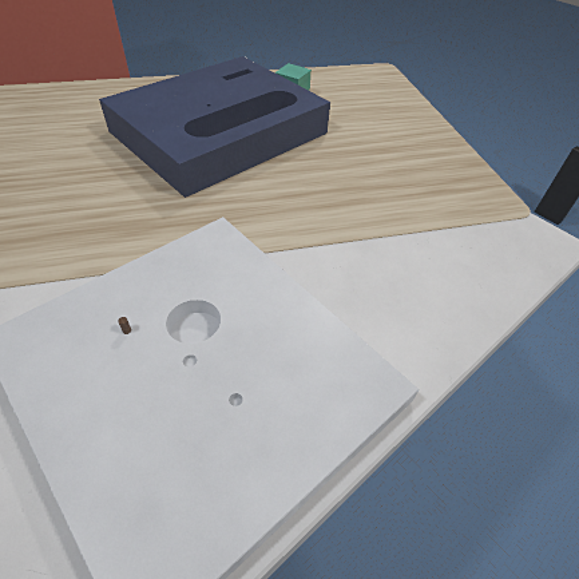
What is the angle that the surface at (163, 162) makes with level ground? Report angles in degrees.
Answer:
89 deg
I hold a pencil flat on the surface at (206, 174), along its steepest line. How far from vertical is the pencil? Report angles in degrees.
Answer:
0 deg
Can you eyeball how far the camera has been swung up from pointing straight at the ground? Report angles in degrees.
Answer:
41 deg
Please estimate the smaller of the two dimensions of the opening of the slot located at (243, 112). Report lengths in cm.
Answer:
4 centimetres
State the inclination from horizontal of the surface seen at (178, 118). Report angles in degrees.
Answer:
1 deg
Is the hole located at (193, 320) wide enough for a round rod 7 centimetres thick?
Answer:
no
